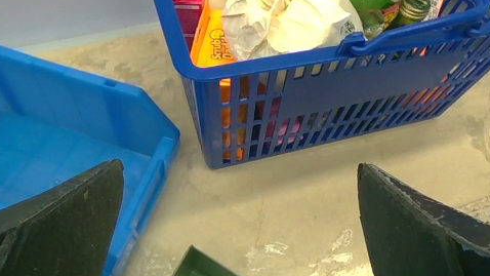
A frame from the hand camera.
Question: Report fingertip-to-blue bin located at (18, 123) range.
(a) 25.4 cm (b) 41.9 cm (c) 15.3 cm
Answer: b

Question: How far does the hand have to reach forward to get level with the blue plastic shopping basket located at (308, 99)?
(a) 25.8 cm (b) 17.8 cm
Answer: b

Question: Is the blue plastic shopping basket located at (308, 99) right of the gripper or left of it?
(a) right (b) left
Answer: a

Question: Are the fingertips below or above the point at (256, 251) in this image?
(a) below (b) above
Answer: b

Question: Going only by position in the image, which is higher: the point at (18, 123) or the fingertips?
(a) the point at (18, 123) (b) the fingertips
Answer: a

